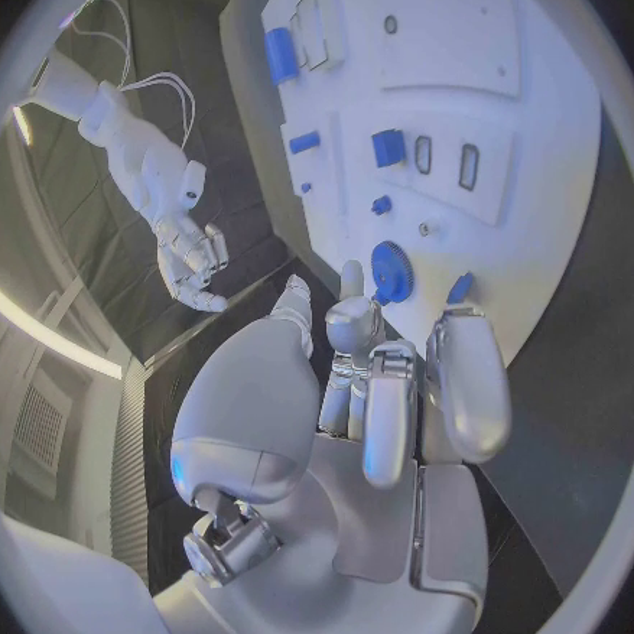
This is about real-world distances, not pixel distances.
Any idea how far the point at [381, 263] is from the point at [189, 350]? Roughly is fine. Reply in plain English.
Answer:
~1245 mm
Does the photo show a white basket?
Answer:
nope
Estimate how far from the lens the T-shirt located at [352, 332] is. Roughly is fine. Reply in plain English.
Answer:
I don't see the T-shirt anywhere in the frame.
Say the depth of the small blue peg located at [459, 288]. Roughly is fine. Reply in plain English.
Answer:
The small blue peg located at [459, 288] sits about 129 mm away.
